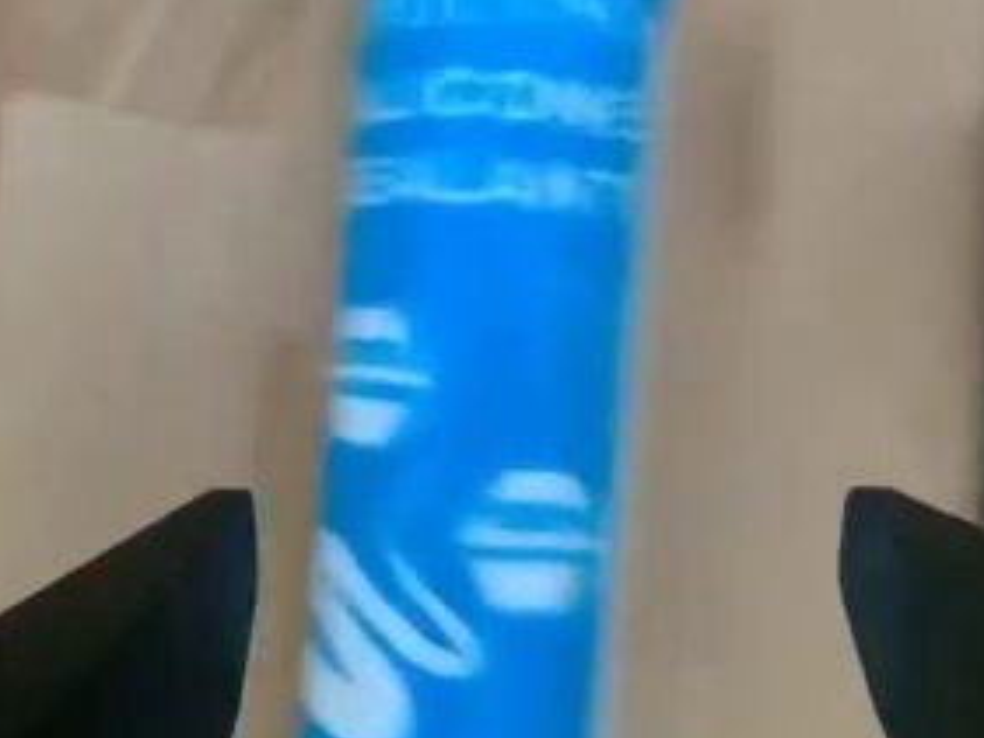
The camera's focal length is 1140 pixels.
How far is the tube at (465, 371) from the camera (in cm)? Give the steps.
True size ~ 4.3 cm
Opposite edges: (335, 360), (628, 385)
Apparent size = sqrt((628 - 335)**2 + (385 - 360)**2) = 294 px
Distance = focal length * true size / apparent size = 1140 * 4.3 / 294 = 16.7 cm
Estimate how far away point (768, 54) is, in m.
0.221
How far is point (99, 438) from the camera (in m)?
0.186
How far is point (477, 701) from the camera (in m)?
0.156
